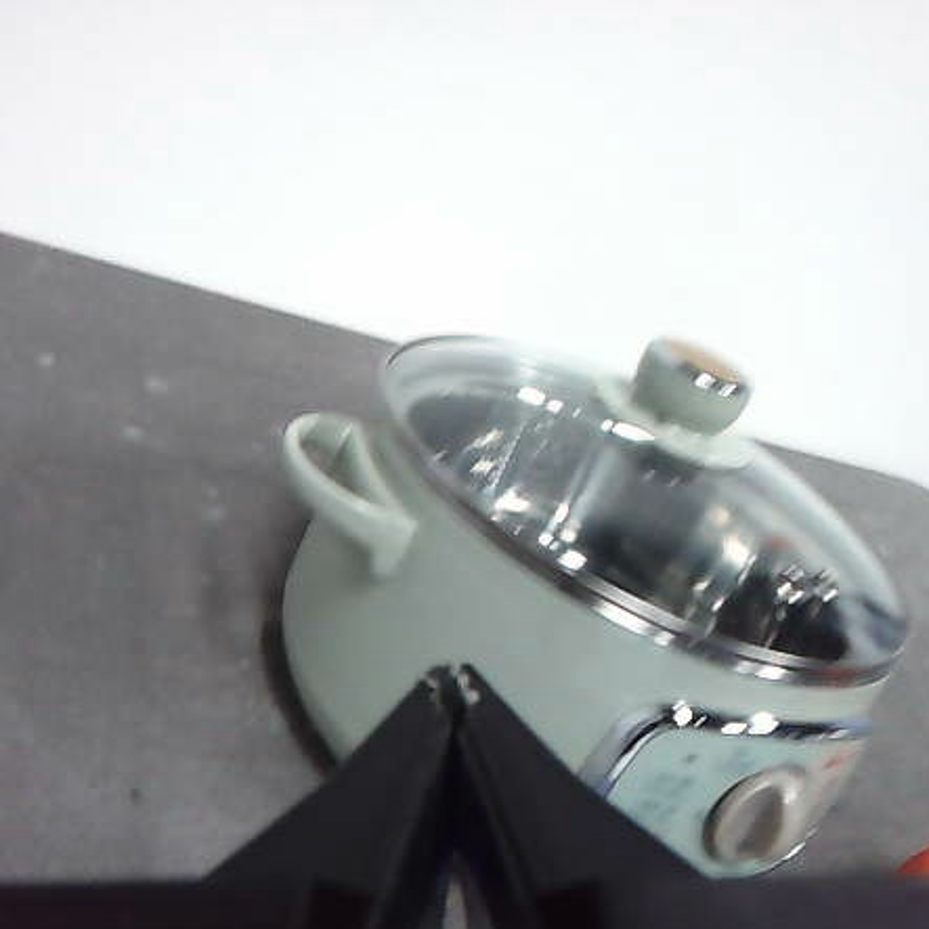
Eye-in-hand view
Quick one: fingertip distance to the pot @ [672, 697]? Reply in plain English. -> Distance from the claw tips to the pot is estimated at 19.1 cm.
